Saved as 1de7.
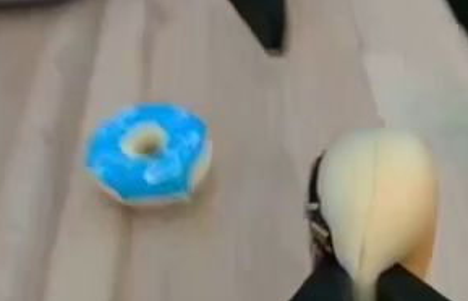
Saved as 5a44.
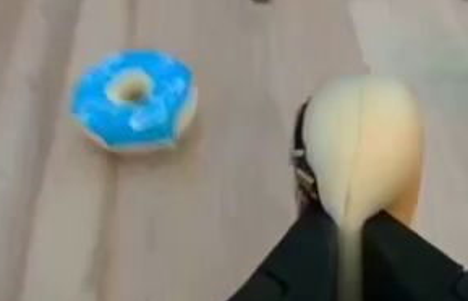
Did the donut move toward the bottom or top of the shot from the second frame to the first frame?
bottom
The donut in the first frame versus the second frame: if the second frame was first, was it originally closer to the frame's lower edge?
no
